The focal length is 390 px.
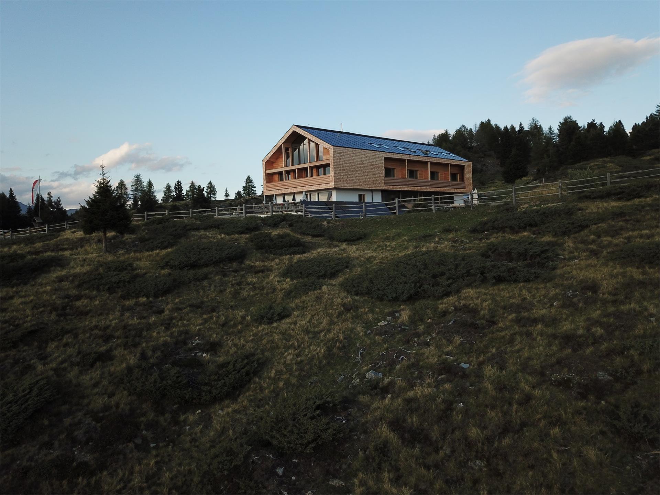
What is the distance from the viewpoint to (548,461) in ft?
21.4

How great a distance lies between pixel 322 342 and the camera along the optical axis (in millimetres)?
12133

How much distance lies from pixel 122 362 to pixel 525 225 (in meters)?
18.7

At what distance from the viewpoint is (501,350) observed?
31.8 feet

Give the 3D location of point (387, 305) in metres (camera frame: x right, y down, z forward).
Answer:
(2.07, 2.10, 14.25)

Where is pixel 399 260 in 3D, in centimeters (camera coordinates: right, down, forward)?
(319, 57, 1794)

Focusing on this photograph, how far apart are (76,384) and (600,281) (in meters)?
15.1

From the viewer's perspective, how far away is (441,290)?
1388 cm

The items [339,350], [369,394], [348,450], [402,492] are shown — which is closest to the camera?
[402,492]

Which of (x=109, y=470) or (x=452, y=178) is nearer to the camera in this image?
(x=109, y=470)

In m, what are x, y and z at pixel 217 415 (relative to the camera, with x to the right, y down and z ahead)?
(-2.73, 4.04, 9.49)

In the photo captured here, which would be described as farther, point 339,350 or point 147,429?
point 339,350

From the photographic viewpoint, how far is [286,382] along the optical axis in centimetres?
1048

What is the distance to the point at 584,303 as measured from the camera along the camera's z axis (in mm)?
10805

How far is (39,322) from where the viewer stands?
523 inches

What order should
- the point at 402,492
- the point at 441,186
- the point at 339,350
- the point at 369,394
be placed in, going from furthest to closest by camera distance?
the point at 441,186 > the point at 339,350 > the point at 369,394 > the point at 402,492

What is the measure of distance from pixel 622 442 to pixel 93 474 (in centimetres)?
974

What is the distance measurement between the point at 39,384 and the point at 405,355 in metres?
9.42

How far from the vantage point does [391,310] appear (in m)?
13.7

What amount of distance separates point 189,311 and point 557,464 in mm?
12545

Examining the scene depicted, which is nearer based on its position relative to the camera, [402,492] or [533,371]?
[402,492]

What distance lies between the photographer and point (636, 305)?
993cm

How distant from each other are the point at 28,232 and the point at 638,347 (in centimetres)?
5022
